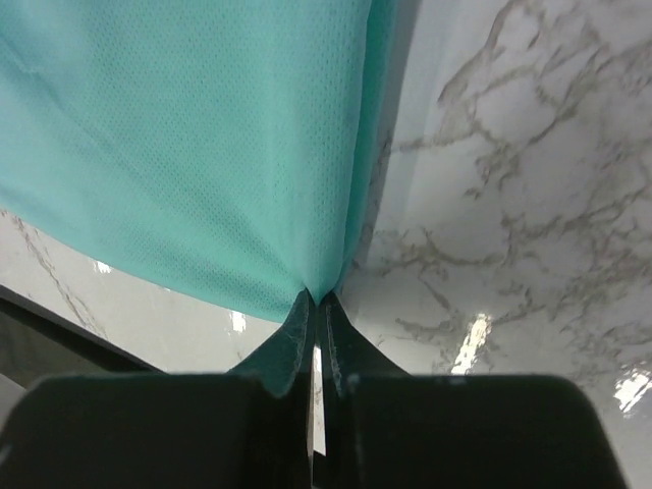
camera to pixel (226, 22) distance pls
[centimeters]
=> approximately 11.5 centimeters
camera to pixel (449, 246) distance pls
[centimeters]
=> approximately 11.9 centimeters
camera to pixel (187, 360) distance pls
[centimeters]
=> approximately 22.7 centimeters
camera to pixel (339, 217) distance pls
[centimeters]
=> approximately 12.8 centimeters
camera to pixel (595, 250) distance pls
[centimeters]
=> approximately 10.1 centimeters
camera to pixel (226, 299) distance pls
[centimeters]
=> approximately 17.4 centimeters
